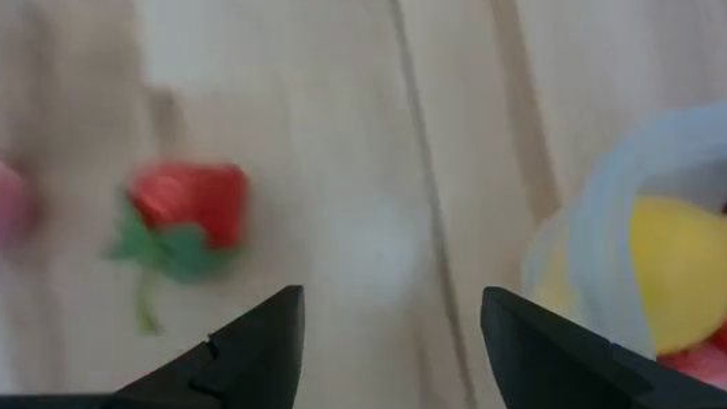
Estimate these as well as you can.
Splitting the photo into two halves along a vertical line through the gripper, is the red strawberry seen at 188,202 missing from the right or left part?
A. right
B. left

A.

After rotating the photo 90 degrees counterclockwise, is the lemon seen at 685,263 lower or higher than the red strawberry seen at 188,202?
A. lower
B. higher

B.

